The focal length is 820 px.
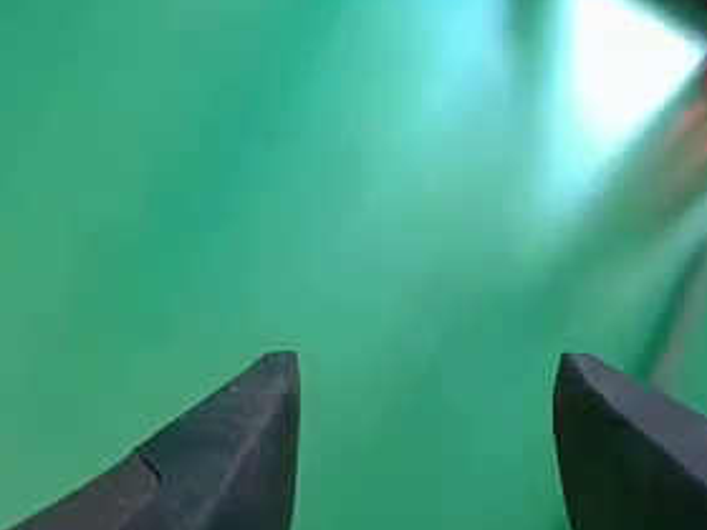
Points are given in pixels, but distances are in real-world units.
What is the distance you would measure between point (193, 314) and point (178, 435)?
21.0 cm

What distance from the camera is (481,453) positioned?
300 millimetres

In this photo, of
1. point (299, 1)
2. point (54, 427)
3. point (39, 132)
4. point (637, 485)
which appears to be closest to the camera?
point (637, 485)

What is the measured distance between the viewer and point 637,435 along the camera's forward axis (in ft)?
0.258

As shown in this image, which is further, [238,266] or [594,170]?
[594,170]

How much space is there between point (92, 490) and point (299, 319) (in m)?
0.231

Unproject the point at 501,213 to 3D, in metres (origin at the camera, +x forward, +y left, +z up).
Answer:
(0.354, -0.063, 0.022)

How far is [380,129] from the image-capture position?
1.162 ft

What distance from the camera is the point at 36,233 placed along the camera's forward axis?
11.00 inches

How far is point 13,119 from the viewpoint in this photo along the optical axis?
0.296 m

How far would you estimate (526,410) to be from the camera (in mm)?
314

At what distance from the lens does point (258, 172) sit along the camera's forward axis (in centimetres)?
32.3

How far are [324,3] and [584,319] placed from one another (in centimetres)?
18.4

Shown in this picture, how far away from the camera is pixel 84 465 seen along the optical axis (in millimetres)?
250

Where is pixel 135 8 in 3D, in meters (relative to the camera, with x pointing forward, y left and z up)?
(0.339, 0.092, 0.108)

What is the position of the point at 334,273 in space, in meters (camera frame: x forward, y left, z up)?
(0.314, 0.008, -0.003)

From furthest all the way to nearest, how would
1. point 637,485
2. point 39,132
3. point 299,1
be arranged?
point 299,1, point 39,132, point 637,485

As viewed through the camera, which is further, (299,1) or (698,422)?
(299,1)

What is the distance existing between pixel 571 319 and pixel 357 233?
3.82 inches

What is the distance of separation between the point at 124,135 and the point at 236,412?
24.6 centimetres

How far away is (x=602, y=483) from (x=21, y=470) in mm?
204

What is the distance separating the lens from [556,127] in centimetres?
39.0

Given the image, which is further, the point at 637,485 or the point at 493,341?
the point at 493,341
